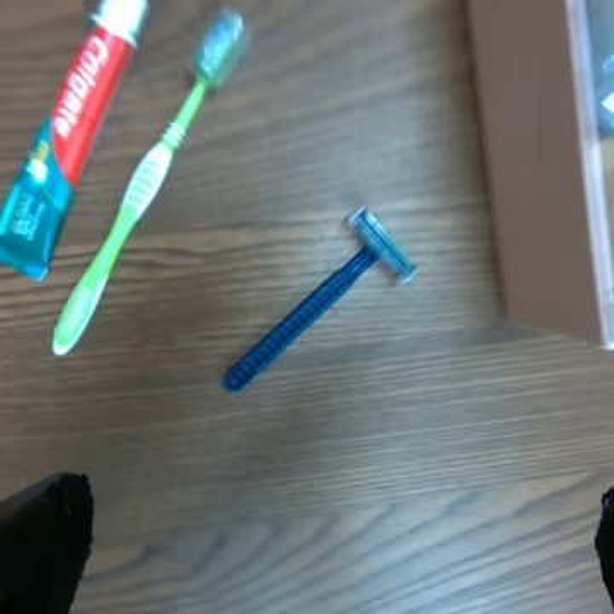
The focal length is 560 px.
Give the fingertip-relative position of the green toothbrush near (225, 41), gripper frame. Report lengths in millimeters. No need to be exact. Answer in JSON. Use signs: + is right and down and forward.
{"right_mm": -55, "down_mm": -71, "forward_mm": 216}

